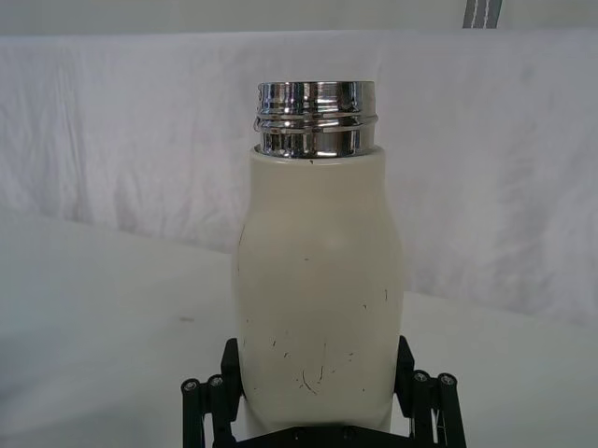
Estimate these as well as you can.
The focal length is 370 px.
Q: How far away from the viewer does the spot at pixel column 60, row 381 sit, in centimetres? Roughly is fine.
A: 30 centimetres from the camera.
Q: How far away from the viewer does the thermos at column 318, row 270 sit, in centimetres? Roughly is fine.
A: 12 centimetres from the camera.
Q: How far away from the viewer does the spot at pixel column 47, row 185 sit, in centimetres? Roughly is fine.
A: 73 centimetres from the camera.
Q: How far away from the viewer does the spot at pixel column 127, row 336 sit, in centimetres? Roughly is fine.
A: 36 centimetres from the camera.
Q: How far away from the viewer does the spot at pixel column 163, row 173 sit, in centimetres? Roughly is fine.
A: 62 centimetres from the camera.
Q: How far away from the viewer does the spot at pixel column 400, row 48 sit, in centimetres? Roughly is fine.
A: 44 centimetres from the camera.
